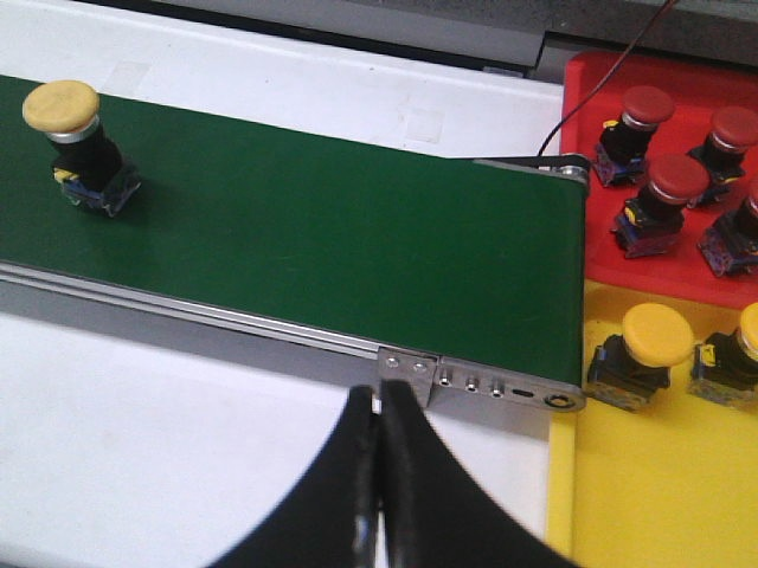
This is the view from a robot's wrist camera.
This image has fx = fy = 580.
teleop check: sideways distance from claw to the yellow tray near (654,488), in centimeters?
I'd say 15.9 cm to the right.
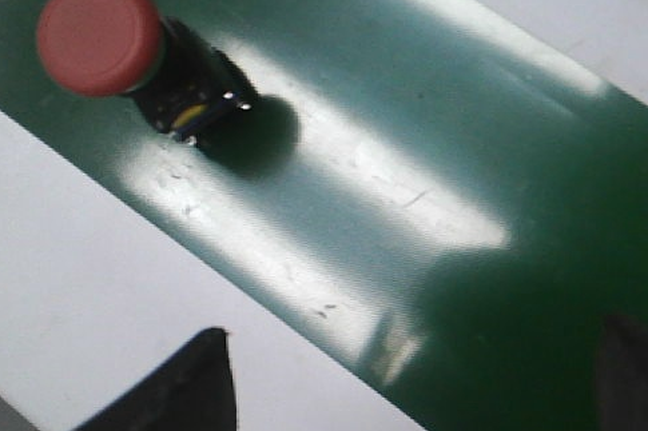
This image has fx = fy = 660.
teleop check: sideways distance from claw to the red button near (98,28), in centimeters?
I'd say 8.5 cm to the left.
